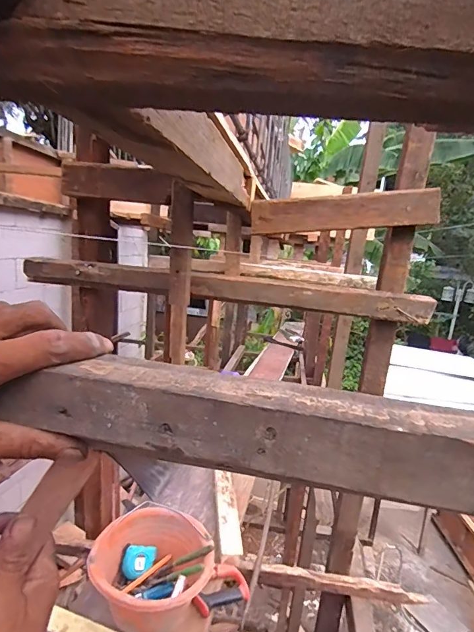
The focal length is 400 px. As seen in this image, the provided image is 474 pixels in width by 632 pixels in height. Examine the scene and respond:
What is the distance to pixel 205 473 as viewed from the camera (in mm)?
1330

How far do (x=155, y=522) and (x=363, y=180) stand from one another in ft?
4.293

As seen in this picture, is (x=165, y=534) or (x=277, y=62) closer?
(x=277, y=62)

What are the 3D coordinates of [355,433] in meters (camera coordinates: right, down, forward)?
(0.060, 0.061, 0.197)

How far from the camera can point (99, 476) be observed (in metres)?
1.110

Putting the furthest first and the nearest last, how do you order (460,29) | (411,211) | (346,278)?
(346,278) > (411,211) > (460,29)

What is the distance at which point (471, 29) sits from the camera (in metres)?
0.162

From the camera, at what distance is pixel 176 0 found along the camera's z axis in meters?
0.182

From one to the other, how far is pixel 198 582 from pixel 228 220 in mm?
1132

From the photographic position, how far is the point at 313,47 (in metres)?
0.177

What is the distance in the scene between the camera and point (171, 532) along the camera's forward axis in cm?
93.1

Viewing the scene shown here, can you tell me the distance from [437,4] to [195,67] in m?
0.104

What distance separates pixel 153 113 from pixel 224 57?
138mm

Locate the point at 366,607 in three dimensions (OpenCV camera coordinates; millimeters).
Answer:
(330, 740, 955)

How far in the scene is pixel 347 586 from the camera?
39.01 inches

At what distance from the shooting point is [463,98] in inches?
7.13

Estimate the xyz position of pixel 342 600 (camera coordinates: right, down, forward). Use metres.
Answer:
(0.280, 0.755, 1.003)

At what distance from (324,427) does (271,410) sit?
0.029 m

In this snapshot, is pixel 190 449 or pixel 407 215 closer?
pixel 190 449

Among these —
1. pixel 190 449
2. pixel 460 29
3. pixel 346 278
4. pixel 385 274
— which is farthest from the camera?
pixel 346 278

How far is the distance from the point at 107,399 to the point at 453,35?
232mm

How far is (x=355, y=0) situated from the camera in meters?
0.168

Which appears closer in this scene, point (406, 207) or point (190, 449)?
point (190, 449)
